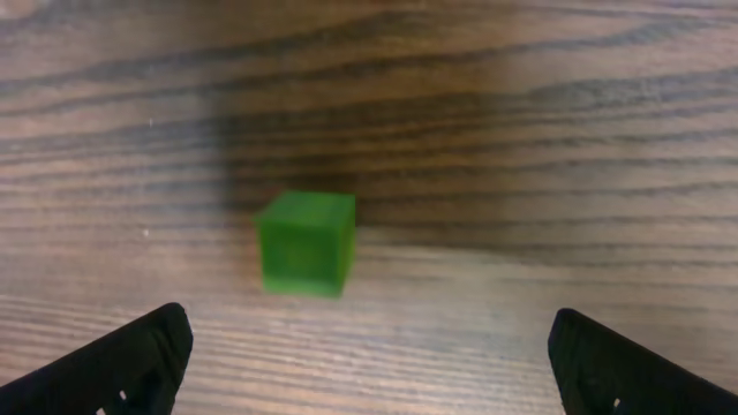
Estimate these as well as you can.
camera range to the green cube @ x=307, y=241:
0.112 m.
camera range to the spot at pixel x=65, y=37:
0.124 m.
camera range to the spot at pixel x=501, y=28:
0.109 m.
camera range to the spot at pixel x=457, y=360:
0.154 m.
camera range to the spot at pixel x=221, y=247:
0.147 m.
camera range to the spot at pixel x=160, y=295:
0.160 m.
